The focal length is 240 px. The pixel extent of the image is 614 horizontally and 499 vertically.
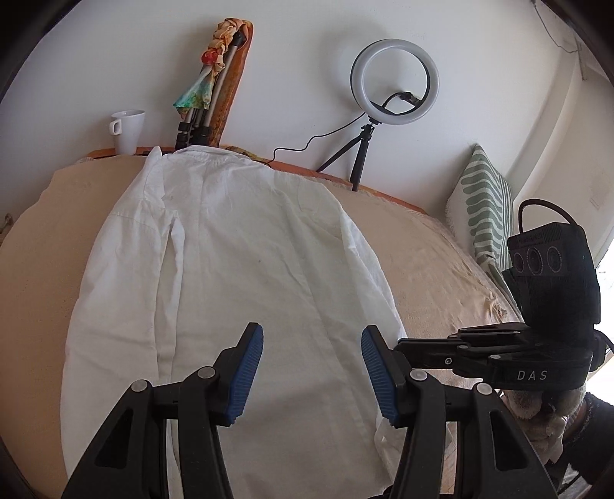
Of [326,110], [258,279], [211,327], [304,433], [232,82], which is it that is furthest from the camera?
[326,110]

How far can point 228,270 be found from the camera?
0.790 ft

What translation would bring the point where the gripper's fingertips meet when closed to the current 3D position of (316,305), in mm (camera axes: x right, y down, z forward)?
(7, 8, 119)

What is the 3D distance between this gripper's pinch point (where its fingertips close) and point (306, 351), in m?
0.09

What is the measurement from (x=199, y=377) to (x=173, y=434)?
9.9 cm

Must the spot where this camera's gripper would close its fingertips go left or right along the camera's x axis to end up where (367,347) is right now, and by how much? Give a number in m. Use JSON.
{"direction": "right", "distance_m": 0.027}

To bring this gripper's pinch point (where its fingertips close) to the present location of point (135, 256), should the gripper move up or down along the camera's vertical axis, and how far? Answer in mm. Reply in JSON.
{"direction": "up", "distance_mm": 44}

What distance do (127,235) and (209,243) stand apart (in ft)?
0.33

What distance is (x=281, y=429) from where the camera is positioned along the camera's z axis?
14.6 cm

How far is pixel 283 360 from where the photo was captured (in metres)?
0.19

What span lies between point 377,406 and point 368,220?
0.39 meters

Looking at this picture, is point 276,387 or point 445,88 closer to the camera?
point 276,387

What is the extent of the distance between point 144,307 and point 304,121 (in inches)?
22.08

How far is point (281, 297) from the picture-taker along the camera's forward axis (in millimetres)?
243

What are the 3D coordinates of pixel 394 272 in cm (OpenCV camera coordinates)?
(13.9, 1.2, 37.7)

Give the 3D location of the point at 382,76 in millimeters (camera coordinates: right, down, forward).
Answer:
(197, -517, 469)

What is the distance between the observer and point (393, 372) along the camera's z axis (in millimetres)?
77

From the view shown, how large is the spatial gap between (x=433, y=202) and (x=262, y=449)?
1.08m

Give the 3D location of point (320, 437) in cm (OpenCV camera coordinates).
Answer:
(0.8, 13.7, 15.2)

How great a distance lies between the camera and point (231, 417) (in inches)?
2.44

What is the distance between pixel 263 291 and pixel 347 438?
0.16m

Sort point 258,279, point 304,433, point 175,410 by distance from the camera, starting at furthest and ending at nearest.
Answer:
point 258,279 > point 304,433 > point 175,410

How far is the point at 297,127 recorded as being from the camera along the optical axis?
53.6 cm

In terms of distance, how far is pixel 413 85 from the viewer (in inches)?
19.60

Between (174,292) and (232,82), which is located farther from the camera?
(232,82)

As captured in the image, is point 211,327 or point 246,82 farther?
point 246,82

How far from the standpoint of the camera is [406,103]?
1.733 ft
